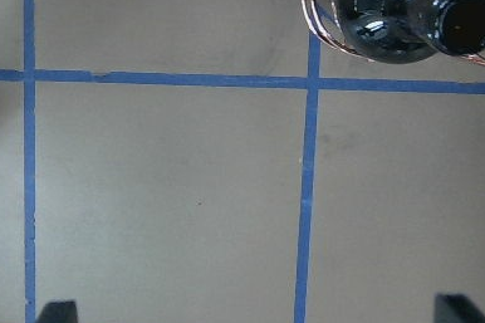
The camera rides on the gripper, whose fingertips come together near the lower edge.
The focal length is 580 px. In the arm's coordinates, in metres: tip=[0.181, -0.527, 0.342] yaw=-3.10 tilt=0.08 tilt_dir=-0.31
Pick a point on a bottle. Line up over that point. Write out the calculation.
Bottle: pixel (405, 6)
Going straight down, the gripper lands at: (253, 137)
Error right in the image ≈ 0.075 m
Error up in the image ≈ 0.093 m
Image right, in the arm's axes = (cos(yaw), sin(yaw)) = (cos(-3.10), sin(-3.10)) = (-0.999, -0.042)
Image up, in the arm's axes = (-sin(yaw), cos(yaw)) = (0.042, -0.999)
Move = error right × image right + error up × image up = 0.075 × (-0.999, -0.042) + 0.093 × (0.042, -0.999) = (-0.071, -0.096) m
Goal = tip + move = (0.181, -0.527) + (-0.071, -0.096) = (0.110, -0.623) m
Distance to move = √((-0.071)² + (-0.096)²) = 0.119 m
Already lined up (within 0.02 m)? 0.119 ≥ 0.02, so no
